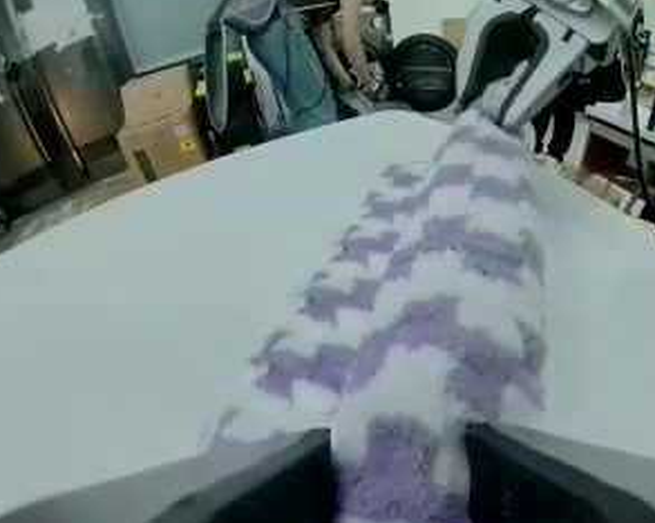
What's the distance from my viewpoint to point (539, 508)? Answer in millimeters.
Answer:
62
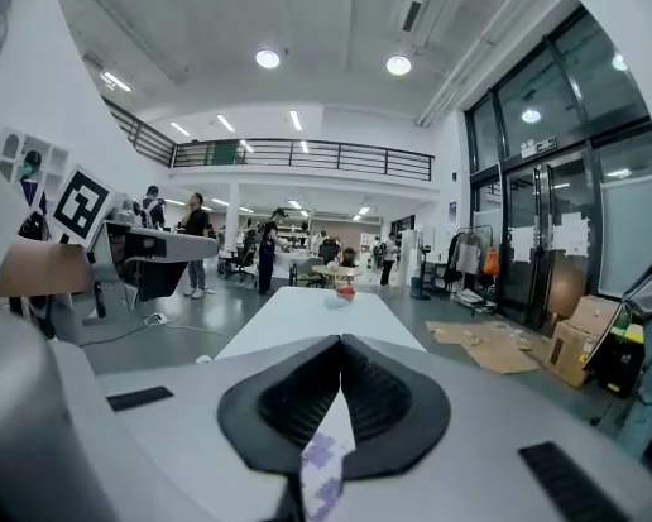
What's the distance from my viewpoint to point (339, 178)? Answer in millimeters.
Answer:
4452
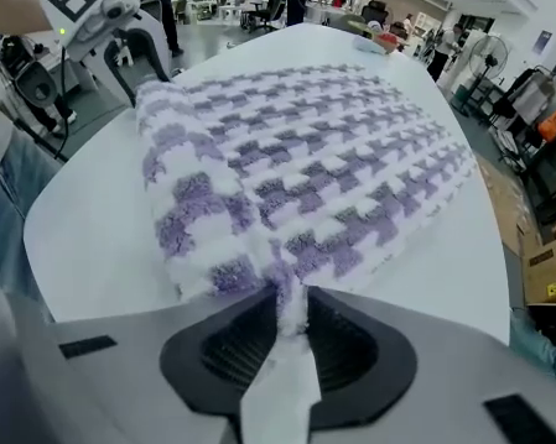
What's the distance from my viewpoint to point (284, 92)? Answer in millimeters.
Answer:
237
